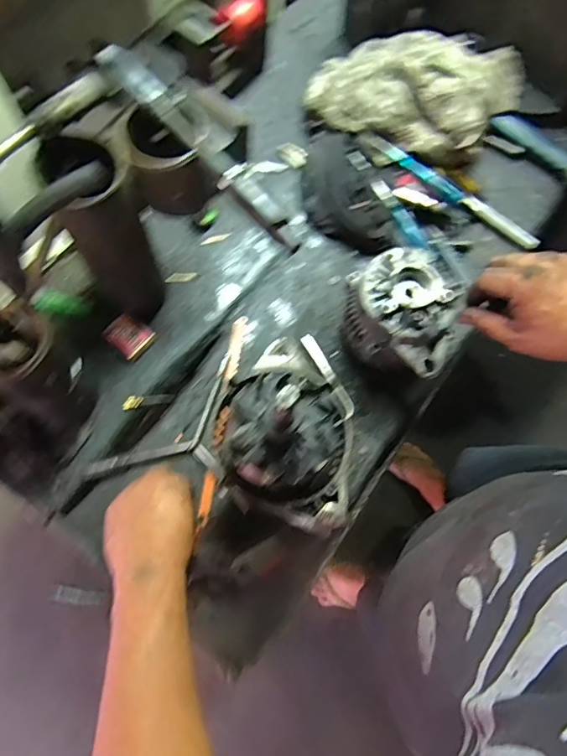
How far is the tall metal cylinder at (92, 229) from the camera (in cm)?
54.9
